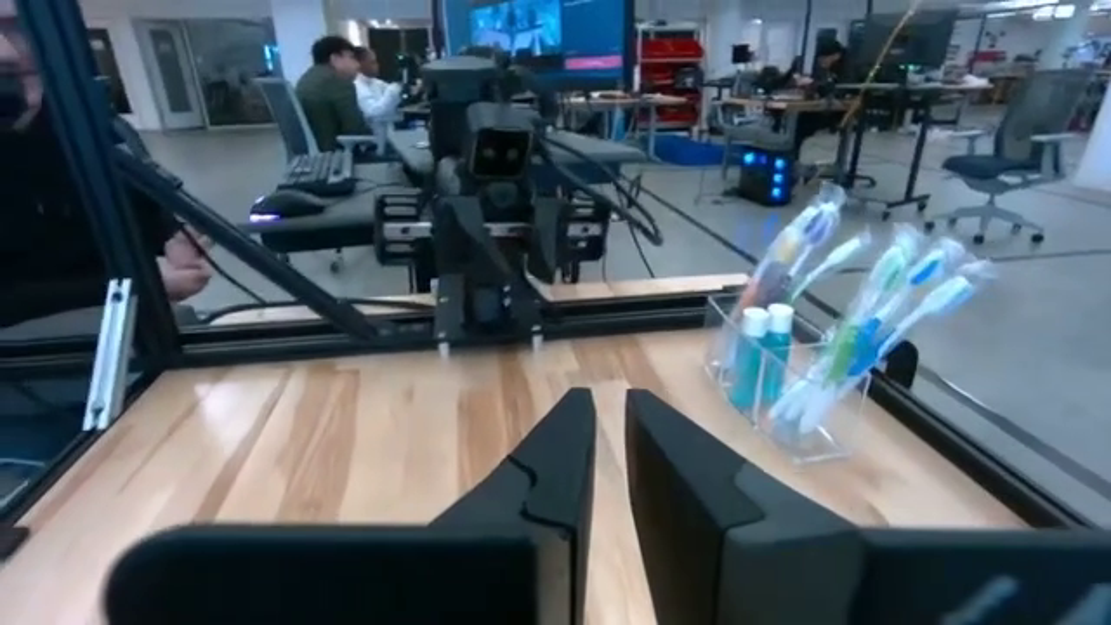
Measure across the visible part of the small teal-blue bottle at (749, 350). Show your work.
True size ≈ 9.9 cm
Endpoints: (741, 410), (756, 307)
Apparent size = √((756 - 741)² + (410 - 307)²) = 104 px
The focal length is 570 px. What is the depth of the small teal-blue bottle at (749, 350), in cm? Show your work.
Depth = focal length · true size / apparent size = 570 · 9.9 / 104 = 54.3 cm
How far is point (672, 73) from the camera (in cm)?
503.7
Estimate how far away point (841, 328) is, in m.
0.459
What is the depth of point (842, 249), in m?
0.510
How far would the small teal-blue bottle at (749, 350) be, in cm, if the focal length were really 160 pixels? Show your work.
Depth = focal length · true size / apparent size = 160 · 9.9 / 104 = 15.2 cm
